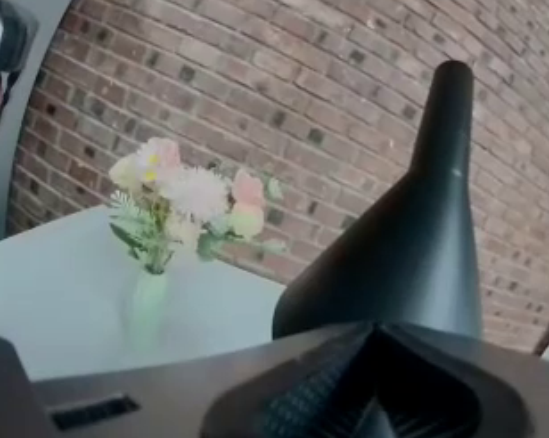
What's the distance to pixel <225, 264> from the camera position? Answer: 74.7 cm.
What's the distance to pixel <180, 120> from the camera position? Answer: 68.6 cm.
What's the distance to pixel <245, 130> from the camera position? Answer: 67.8 cm.
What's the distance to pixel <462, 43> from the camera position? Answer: 54.1 cm.
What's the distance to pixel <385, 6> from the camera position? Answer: 54.3 cm.
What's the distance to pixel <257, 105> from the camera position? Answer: 65.8 cm.
